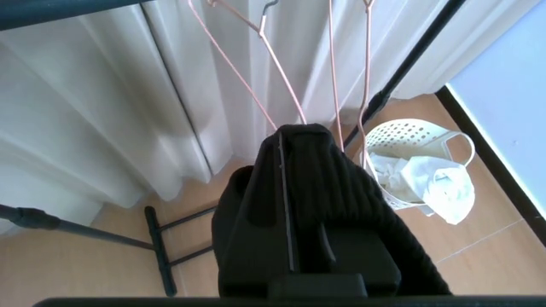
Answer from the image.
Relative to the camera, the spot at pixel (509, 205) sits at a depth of 1.44 m.
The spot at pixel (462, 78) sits 1.49 m from the camera.
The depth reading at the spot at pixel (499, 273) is 1.29 m.
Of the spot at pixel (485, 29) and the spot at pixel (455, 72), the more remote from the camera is the spot at pixel (455, 72).
